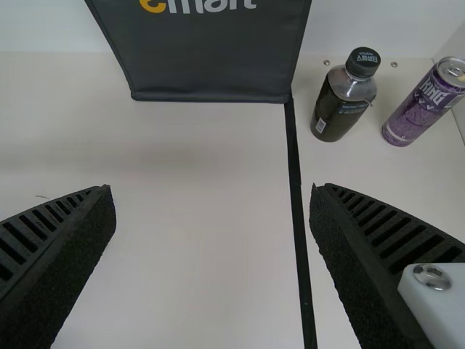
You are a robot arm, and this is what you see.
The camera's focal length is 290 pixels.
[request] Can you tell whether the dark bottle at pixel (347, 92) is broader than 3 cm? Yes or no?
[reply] yes
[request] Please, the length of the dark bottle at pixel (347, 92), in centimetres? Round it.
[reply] 16 cm
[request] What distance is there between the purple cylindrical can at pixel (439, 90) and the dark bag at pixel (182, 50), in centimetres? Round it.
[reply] 37 cm
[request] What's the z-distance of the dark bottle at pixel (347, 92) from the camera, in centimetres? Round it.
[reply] 40 cm
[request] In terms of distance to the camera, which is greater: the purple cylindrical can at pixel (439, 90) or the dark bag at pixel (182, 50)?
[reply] the dark bag
